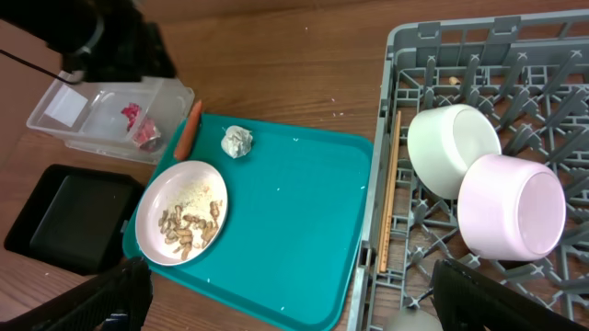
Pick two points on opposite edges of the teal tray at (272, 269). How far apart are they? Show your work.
Actual size ~ 30.5 cm
Edge pixels: (239, 309), (284, 125)
Size in pixels = sqrt((284 - 239)**2 + (309 - 125)**2) = 189 px
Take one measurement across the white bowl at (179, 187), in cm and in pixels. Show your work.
Actual size ~ 18.5 cm
Edge pixels: (157, 262), (206, 163)
Size in pixels = sqrt((206 - 157)**2 + (262 - 163)**2) = 110 px
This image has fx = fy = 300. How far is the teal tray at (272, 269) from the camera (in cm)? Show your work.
Distance = focal length * actual size / size in pixels = 300 * 30.5 / 189 = 48.4 cm
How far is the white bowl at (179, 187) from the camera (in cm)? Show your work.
Distance = focal length * actual size / size in pixels = 300 * 18.5 / 110 = 50.5 cm
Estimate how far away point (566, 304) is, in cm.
32.0
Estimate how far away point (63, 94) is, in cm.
68.3
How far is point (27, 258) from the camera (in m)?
0.610
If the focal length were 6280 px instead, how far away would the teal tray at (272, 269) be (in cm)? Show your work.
Distance = focal length * actual size / size in pixels = 6280 * 30.5 / 189 = 1013.4 cm
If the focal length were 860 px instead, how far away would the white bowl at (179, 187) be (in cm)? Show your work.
Distance = focal length * actual size / size in pixels = 860 * 18.5 / 110 = 144.6 cm
